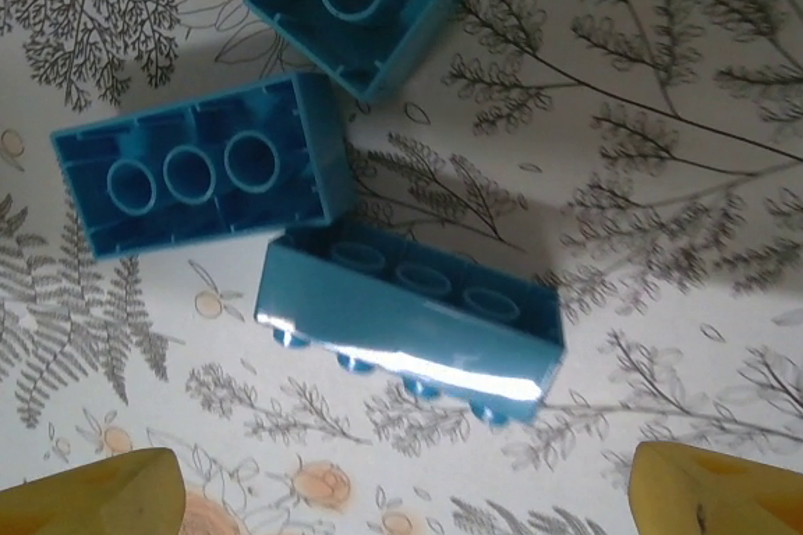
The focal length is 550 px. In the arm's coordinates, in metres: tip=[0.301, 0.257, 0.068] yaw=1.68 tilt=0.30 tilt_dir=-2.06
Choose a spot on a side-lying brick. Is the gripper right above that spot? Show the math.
Side-lying brick: pixel (410, 326)
Spot straight below the gripper: (431, 403)
Error right in the image ≈ -0.004 m
Error up in the image ≈ 0.018 m
Image right, in the arm's axes = (cos(yaw), sin(yaw)) = (cos(1.68), sin(1.68)) = (-0.109, 0.994)
Image up, in the arm's axes = (-sin(yaw), cos(yaw)) = (-0.994, -0.109)
Move = error right × image right + error up × image up = -0.004 × (-0.109, 0.994) + 0.018 × (-0.994, -0.109) = (-0.017, -0.006) m
New position = tip + move = (0.301, 0.257) + (-0.017, -0.006) = (0.284, 0.251) m
Length of the move = √((-0.017)² + (-0.006)²) = 0.018 m
Lined up (within 0.02 m)? 0.018 < 0.02, so yes
